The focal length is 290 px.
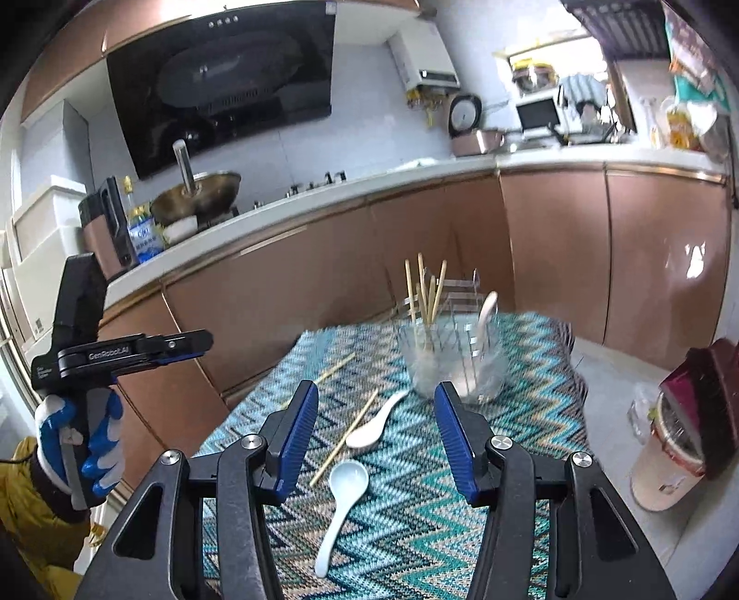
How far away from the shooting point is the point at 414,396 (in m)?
0.423

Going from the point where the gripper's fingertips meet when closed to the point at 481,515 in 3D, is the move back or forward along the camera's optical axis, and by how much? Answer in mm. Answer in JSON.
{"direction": "forward", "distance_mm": 93}

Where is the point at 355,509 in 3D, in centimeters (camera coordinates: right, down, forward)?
(-2.3, 22.3, 26.9)

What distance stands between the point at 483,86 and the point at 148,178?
1.819m

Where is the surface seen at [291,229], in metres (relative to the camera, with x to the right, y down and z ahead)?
(-0.206, -0.206, 0.654)

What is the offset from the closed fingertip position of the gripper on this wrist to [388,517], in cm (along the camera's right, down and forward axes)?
(1.3, 18.3, 12.1)

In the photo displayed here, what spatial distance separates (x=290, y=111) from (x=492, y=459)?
133.6 centimetres

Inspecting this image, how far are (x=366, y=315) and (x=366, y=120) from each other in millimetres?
1057

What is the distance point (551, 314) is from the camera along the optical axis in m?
1.026

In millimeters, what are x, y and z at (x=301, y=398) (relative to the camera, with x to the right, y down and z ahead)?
(-29, 32, 104)

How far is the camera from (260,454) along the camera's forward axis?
7.4 cm

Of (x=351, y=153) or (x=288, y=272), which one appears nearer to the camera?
(x=288, y=272)

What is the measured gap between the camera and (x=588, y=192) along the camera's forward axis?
0.667 meters

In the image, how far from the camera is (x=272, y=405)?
0.498m

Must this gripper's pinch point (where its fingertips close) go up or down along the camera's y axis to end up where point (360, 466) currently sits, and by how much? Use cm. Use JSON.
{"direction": "down", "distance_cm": 14.3}

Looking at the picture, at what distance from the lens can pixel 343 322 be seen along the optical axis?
0.789 meters

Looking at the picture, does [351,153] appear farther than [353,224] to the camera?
Yes

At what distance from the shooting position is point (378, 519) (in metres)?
0.250

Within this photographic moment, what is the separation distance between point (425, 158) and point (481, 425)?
5.322 feet

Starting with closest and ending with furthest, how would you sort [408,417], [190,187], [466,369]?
[466,369] < [408,417] < [190,187]

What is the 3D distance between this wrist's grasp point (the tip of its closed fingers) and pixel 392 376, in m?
0.363

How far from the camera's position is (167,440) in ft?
1.949

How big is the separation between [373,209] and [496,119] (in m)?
1.231

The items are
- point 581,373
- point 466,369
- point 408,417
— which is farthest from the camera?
point 581,373

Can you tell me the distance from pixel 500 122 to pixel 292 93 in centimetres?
115.2

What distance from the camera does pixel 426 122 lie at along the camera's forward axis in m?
1.353

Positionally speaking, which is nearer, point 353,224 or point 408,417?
point 408,417
